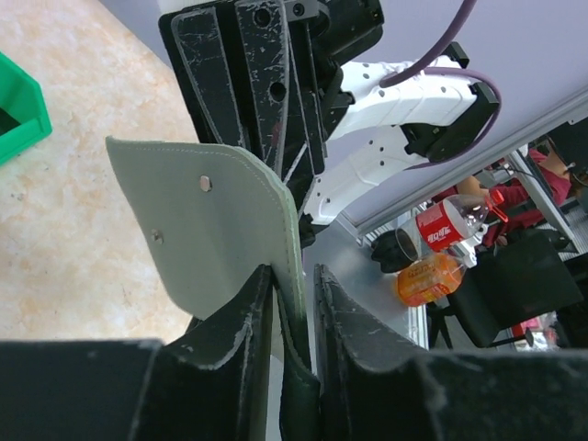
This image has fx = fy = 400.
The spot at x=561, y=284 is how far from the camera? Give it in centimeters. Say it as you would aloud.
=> Two hundred fifty-four centimetres
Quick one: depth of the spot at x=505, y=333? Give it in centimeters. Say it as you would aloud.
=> Two hundred ninety-nine centimetres
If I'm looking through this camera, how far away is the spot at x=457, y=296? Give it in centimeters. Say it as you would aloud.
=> Two hundred forty-one centimetres
